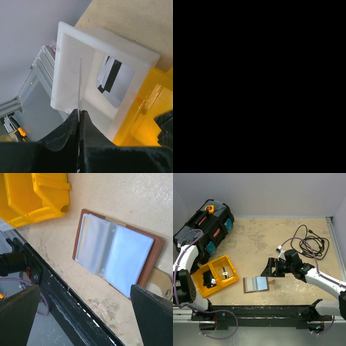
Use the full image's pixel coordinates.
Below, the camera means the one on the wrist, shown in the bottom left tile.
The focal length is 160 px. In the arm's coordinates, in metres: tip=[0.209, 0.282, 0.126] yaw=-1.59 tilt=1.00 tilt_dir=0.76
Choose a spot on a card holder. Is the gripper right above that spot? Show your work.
Card holder: at (115, 252)
Spot straight below the gripper: (139, 272)
Gap right in the picture ≈ -0.039 m
Gap up in the picture ≈ 0.023 m
Picture right, in the arm's axes = (cos(yaw), sin(yaw)) = (cos(-1.59), sin(-1.59)) = (-0.019, -1.000)
Picture up, in the arm's axes = (-sin(yaw), cos(yaw)) = (1.000, -0.019)
Move = gap right · picture right + gap up · picture up = -0.039 · (-0.019, -1.000) + 0.023 · (1.000, -0.019) = (0.024, 0.039) m
New position = tip + move = (0.209, 0.282) + (0.024, 0.039) = (0.233, 0.321) m
Length of the move = √(0.024² + 0.039²) = 0.046 m
Lined up (within 0.02 m)? 0.046 ≥ 0.02, so no
